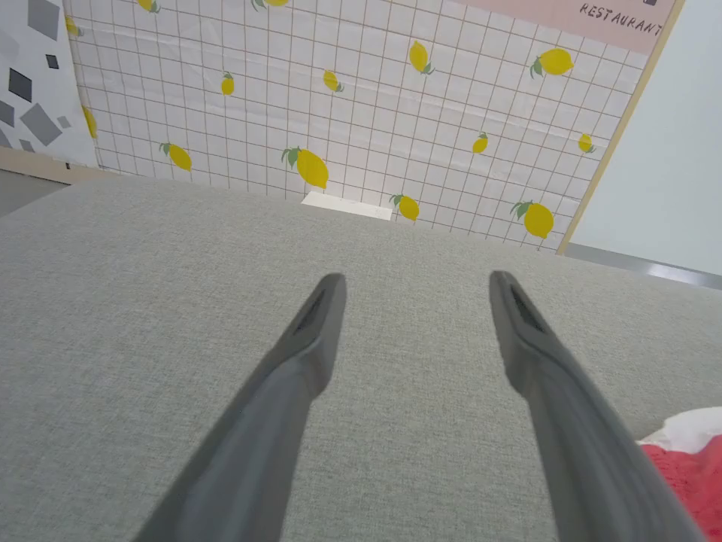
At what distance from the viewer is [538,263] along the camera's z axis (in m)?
0.399

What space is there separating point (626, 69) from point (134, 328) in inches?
36.56

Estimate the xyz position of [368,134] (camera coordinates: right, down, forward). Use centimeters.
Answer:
(1.5, -32.0, 85.2)

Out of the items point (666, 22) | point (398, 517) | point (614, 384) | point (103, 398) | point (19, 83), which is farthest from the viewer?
point (19, 83)

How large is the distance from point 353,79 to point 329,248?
1.927 ft

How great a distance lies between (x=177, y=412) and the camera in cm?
20.9

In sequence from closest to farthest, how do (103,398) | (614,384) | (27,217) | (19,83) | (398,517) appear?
(398,517) < (103,398) < (614,384) < (27,217) < (19,83)

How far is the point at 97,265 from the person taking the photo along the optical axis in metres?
0.303

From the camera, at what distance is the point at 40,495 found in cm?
17.2

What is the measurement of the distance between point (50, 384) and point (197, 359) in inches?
2.89

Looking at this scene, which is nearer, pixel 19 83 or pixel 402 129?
pixel 402 129

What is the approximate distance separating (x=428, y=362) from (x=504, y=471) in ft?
0.263

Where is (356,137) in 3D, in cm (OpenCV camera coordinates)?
(-1.1, -31.5, 86.1)

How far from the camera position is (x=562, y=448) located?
63mm

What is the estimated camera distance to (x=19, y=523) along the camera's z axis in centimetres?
16.3

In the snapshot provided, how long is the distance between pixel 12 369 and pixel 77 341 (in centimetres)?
3.3

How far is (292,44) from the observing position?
0.774 metres

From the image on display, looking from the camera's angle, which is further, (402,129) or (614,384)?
(402,129)

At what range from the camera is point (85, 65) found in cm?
87.6

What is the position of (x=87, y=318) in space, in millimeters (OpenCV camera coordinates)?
(-177, 31, 256)

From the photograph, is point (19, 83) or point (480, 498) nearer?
point (480, 498)

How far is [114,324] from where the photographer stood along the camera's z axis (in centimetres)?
25.4

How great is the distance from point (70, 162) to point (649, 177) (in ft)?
5.209
